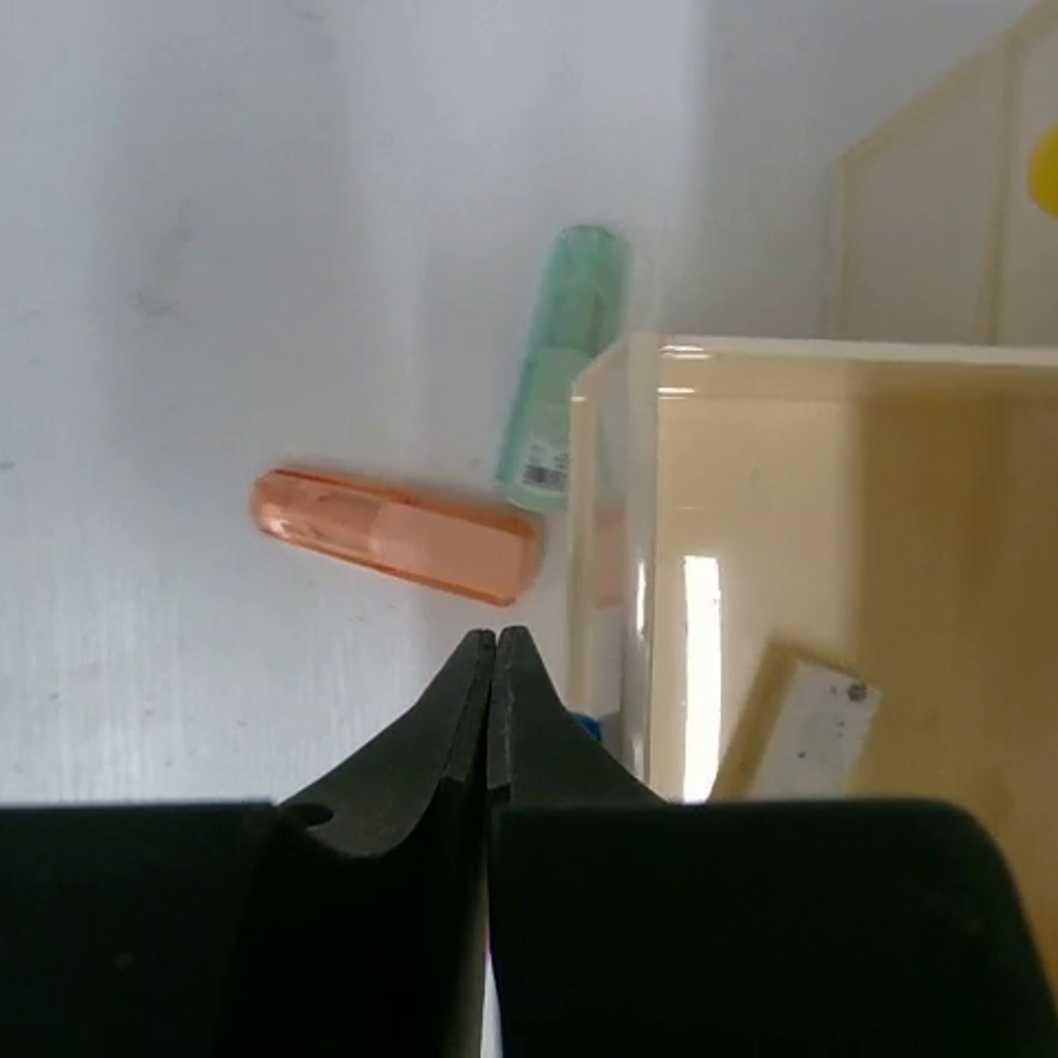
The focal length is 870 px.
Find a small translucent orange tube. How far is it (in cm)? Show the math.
Position in the image: (450, 545)
Opposite edges: (253, 489), (536, 567)
Span in the image = √((536 - 253)² + (567 - 489)²) = 294 px
True span ≈ 8.7 cm
Distance = focal length · true span / span in the image = 870 · 8.7 / 294 = 25.7 cm
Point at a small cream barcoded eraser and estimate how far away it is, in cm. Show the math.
Position in the image: (827, 706)
Opposite edges: (774, 726), (859, 757)
Span in the image = √((859 - 774)² + (757 - 726)²) = 90 px
True span ≈ 1.9 cm
Distance = focal length · true span / span in the image = 870 · 1.9 / 90 = 18.4 cm
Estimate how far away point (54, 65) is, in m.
0.245
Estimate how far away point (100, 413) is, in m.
0.256
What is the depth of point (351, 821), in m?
0.072
